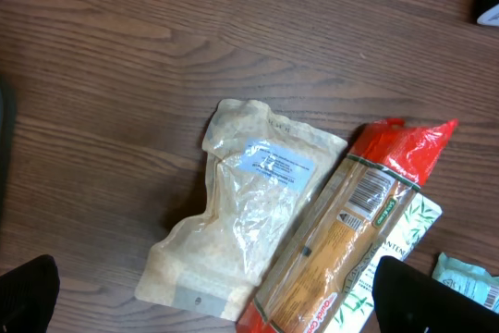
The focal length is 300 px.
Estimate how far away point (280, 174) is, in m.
0.288
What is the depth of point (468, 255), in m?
0.342
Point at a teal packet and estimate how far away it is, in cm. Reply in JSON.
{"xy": [467, 277], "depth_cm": 33.0}
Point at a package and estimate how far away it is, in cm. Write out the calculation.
Pixel: (272, 155)
Edge pixels: (196, 310), (285, 118)
Apparent size = sqrt((285 - 196)^2 + (310 - 118)^2) = 212 px
Real size ≈ 21.7 cm
Distance from the camera = focal length * real size / apparent size = 300 * 21.7 / 212 = 30.7 cm
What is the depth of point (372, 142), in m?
0.286
